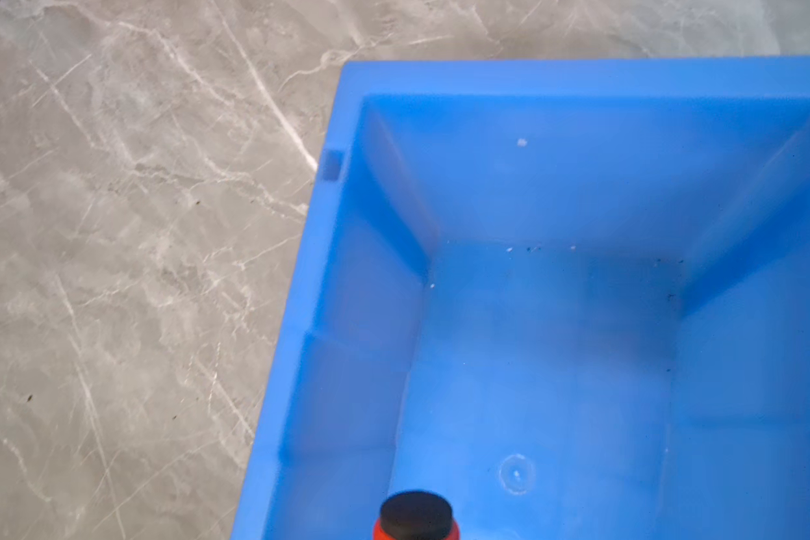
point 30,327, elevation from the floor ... 0.0 inches.
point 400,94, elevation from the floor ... 4.3 inches.
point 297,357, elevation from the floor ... 4.3 inches.
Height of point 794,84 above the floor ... 4.4 inches.
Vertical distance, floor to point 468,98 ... 4.3 inches.
